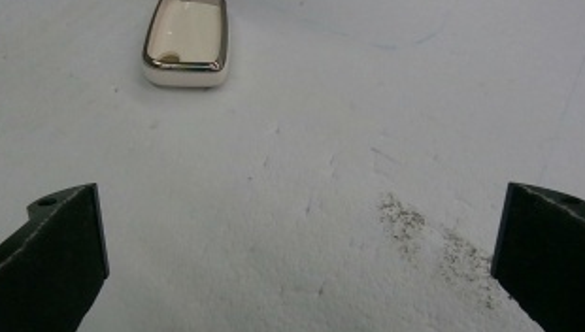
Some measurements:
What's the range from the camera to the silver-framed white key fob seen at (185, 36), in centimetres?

20.3

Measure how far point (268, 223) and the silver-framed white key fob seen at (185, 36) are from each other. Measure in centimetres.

10.8

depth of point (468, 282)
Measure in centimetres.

15.1

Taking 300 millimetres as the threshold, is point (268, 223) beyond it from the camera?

No.

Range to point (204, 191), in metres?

0.163

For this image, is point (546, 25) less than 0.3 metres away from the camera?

Yes.

